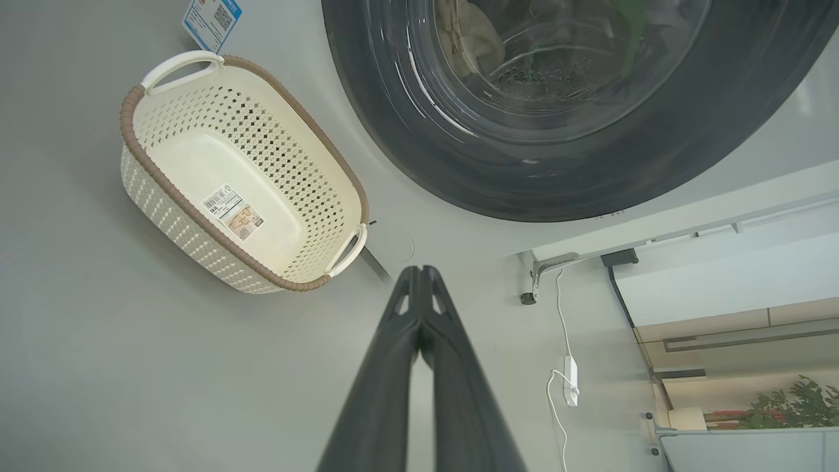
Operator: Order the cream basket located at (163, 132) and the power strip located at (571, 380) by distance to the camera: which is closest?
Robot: The cream basket
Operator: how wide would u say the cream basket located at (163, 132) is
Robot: 29.7 centimeters
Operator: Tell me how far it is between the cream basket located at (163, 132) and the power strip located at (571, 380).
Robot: 168.8 centimeters
